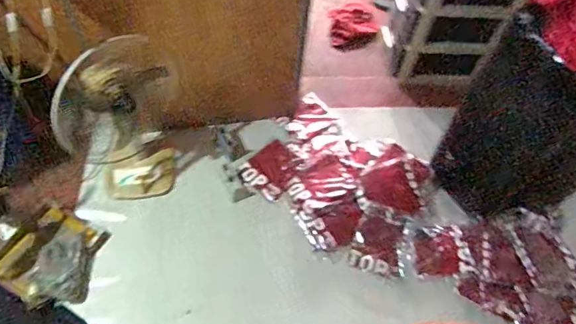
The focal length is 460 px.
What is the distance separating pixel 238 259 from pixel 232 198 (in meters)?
0.223

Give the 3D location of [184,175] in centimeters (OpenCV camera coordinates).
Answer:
(-38.8, 5.1, 172.8)

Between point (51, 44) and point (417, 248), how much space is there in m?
1.401

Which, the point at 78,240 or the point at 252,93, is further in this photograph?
the point at 252,93

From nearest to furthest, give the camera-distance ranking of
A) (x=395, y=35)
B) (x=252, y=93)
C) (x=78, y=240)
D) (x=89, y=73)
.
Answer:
(x=89, y=73) → (x=78, y=240) → (x=252, y=93) → (x=395, y=35)

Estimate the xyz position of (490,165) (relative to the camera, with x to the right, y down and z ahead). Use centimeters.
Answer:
(73.0, 1.3, 169.4)

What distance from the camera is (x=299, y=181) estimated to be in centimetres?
169.7

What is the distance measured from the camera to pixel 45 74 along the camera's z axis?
4.965 feet

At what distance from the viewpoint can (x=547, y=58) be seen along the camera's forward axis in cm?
139.2

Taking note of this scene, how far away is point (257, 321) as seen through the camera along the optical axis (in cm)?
149.3

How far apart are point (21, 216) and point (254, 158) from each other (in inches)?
32.51

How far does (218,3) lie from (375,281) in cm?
105.6

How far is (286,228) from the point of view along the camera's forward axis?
1610 millimetres

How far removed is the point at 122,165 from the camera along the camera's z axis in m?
1.685

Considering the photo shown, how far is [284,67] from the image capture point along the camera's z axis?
1.736 m

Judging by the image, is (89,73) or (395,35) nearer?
(89,73)

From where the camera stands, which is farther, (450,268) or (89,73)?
(450,268)

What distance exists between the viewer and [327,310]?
1509mm

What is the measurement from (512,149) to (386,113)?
507 mm

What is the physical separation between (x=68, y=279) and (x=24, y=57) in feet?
2.381

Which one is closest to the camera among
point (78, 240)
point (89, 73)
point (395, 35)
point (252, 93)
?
point (89, 73)

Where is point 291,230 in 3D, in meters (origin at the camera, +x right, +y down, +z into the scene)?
(0.013, 0.236, 1.604)

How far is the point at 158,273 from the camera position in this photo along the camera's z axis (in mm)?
1559
